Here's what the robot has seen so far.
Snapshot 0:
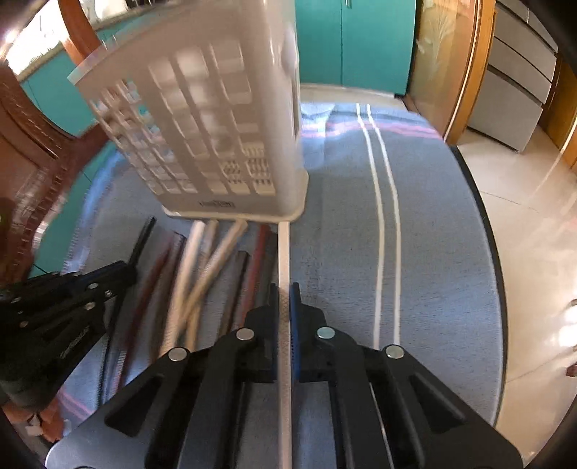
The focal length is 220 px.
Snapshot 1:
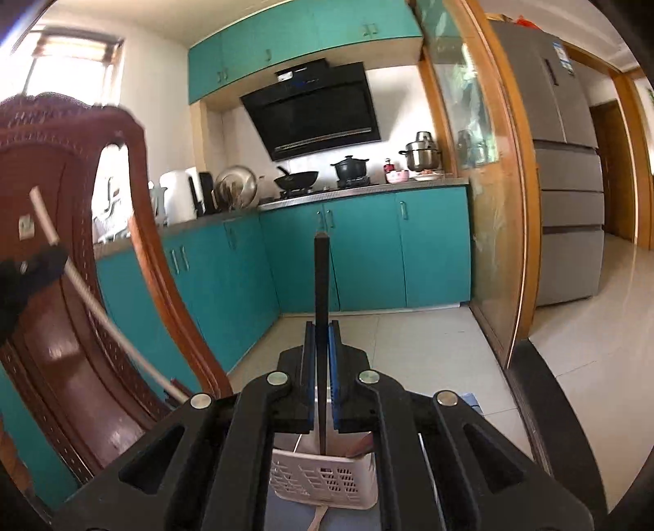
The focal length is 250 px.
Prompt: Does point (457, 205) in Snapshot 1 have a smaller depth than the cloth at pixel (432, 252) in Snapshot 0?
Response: nope

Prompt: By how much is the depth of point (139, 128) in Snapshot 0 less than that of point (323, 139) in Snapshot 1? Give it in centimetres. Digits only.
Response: 161.7

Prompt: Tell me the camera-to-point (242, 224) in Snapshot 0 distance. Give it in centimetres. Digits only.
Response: 16.5

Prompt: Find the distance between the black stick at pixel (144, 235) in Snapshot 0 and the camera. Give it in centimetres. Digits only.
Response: 16.7

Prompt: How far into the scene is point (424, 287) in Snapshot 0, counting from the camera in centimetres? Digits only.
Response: 12.4

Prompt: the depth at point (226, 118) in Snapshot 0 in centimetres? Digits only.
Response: 9.9

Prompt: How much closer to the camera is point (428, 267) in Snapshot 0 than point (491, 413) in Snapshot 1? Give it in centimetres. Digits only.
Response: 51.8

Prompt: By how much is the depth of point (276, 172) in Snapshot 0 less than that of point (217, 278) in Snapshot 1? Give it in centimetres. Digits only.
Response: 99.0

